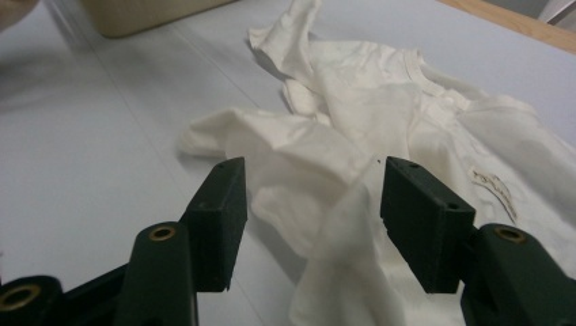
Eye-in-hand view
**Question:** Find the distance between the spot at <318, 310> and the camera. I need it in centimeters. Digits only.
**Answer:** 11

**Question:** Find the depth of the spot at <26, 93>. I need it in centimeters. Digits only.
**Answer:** 28

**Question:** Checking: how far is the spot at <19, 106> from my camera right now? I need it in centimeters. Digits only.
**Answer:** 27

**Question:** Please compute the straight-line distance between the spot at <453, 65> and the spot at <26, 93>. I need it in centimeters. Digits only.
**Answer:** 41

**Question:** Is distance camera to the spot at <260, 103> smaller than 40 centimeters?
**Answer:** Yep.

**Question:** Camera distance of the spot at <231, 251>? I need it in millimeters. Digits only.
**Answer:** 78

